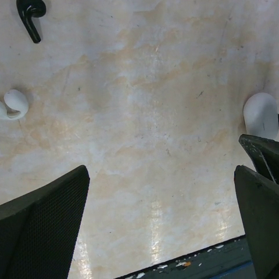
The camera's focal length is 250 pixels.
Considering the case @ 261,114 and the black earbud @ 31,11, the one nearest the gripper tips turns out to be the black earbud.
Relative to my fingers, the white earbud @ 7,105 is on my left.
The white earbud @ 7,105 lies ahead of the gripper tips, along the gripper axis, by 6.7 centimeters.
